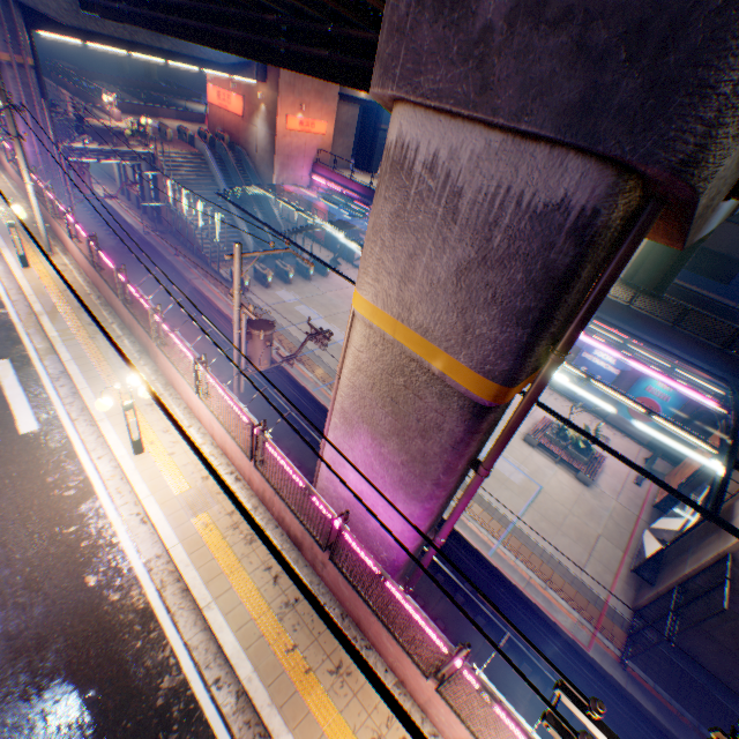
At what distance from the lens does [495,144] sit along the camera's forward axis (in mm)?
4211

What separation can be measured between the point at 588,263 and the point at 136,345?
12.4 metres

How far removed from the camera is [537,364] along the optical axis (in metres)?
5.52

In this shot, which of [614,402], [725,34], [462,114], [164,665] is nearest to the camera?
[725,34]

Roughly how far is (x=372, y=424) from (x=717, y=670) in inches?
666

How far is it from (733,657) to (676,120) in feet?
60.7

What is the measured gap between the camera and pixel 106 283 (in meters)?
12.1

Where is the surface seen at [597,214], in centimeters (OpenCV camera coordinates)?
(236, -161, 383)

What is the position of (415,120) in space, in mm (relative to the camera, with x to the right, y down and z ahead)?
(592, -3228, 4793)

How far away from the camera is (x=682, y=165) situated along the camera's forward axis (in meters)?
3.24

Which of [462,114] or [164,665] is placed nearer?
[462,114]

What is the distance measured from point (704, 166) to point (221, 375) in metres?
22.3

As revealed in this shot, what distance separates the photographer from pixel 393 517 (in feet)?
26.1

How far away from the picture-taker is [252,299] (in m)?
27.4

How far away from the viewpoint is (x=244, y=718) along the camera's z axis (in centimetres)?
582

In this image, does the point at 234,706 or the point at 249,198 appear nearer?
the point at 234,706

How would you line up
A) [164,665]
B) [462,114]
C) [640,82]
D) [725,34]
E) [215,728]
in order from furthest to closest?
[164,665] > [215,728] > [462,114] > [640,82] > [725,34]

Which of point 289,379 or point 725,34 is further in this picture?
point 289,379

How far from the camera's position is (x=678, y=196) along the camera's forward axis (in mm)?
3686

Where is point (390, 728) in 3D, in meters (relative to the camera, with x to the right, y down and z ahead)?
(0.34, 5.79, 5.96)

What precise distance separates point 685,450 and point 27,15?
45391 millimetres

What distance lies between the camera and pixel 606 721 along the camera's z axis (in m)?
13.0

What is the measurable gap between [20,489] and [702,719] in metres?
21.2
